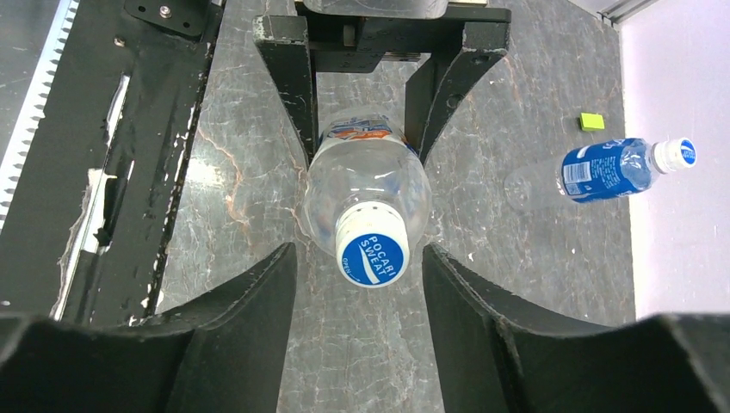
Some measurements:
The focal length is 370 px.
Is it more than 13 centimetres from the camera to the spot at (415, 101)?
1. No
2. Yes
2
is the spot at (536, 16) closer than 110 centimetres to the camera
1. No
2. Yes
2
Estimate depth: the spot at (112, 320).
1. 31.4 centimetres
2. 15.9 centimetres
1
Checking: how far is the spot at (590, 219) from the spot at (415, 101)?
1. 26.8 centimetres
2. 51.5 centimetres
2
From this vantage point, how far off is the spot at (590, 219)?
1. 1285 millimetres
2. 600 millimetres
2
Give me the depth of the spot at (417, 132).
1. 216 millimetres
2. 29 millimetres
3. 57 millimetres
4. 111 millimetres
1
